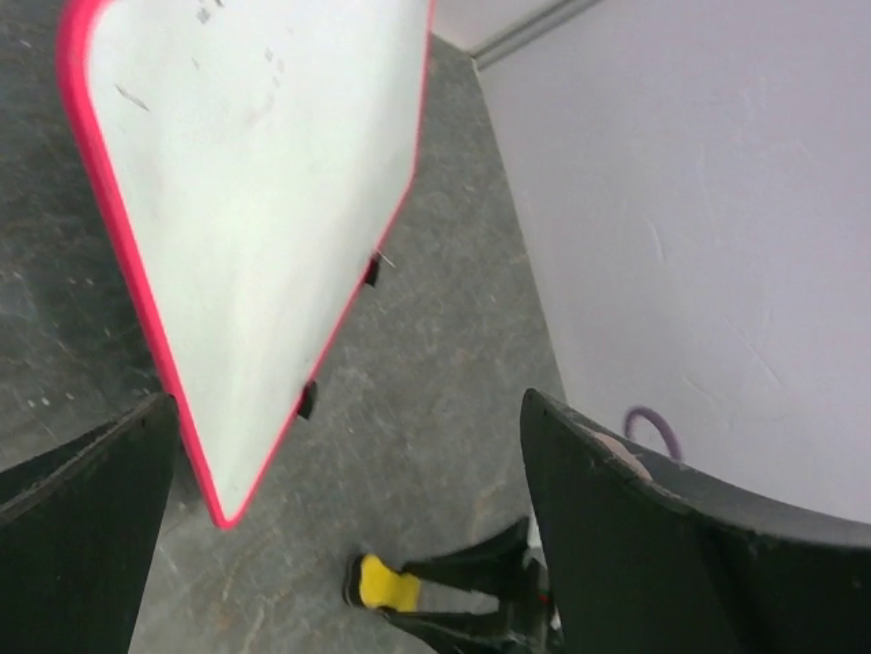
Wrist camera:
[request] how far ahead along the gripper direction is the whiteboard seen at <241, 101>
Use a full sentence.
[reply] Counting only the direction the gripper points, the whiteboard seen at <241, 101> is ahead of the jaw tips by 14 centimeters.
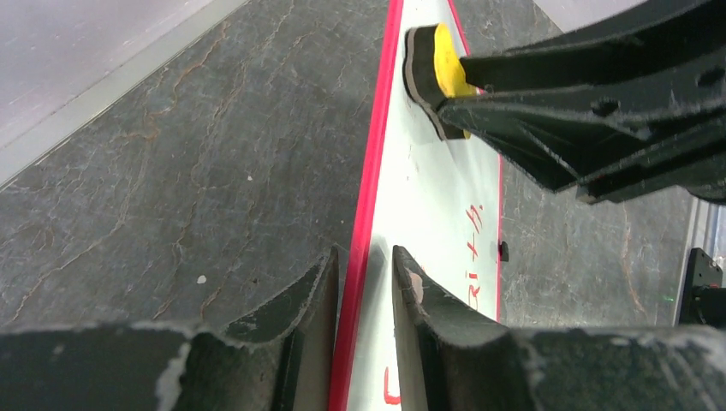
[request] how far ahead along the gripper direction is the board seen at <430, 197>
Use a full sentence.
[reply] Counting only the direction the gripper points, the board seen at <430, 197> is ahead of the jaw tips by 6 centimeters.
